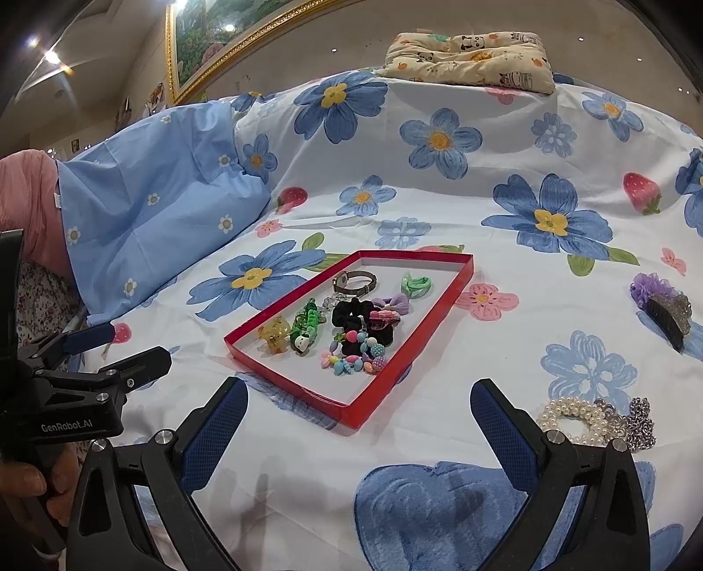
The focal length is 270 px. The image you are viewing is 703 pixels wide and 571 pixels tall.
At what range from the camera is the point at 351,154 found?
23.78 inches

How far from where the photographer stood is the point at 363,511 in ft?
0.37

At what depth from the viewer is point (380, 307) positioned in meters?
0.33

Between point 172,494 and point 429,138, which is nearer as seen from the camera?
point 172,494

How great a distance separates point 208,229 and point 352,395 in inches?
24.88

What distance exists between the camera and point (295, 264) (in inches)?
19.58

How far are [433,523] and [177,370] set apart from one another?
0.852 feet

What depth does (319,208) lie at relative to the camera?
667 mm

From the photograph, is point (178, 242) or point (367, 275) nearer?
point (367, 275)

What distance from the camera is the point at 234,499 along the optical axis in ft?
0.41

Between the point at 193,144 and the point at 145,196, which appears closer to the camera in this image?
the point at 145,196

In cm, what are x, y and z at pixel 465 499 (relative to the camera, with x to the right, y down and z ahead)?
(5.7, 10.4, 10.6)

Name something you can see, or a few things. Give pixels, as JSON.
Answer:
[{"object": "purple scrunchie", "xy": [650, 286]}, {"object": "sparkly silver ornament", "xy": [636, 424]}, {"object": "pearl bracelet", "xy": [576, 412]}]

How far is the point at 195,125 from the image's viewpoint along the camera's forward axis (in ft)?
2.27

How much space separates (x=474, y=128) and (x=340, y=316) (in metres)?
0.51

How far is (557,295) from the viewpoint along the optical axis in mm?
272

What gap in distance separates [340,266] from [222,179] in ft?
1.96

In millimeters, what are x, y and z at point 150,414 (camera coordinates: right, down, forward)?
(-181, 99, 170)
